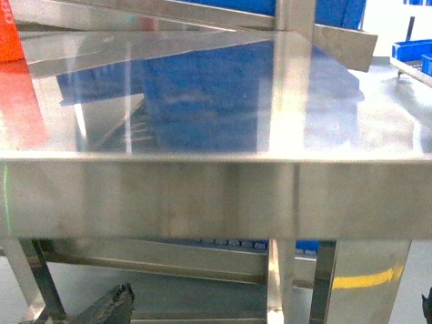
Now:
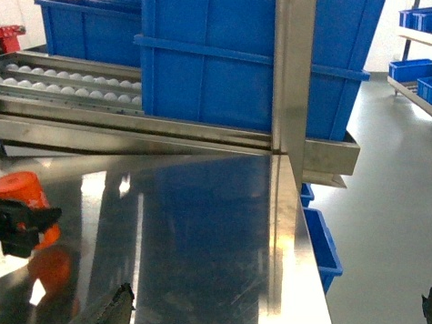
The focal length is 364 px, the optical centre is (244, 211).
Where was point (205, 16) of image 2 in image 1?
out of view
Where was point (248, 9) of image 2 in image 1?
out of view
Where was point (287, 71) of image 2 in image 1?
out of view
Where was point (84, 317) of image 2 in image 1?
on the gripper
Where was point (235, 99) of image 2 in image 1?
out of view
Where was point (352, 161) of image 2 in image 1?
[368, 49]
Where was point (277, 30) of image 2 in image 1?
out of view
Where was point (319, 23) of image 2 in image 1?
out of view
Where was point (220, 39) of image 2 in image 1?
out of view
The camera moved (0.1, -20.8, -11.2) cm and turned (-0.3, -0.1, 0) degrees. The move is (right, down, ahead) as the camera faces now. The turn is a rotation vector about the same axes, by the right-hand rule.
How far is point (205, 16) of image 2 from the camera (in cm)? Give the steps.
Same point in image 1: out of view, so can't triangulate
Depth by eye ≈ 70.8 cm
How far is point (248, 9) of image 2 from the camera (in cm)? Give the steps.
Same point in image 1: out of view, so can't triangulate
Depth by eye ≈ 69.7 cm
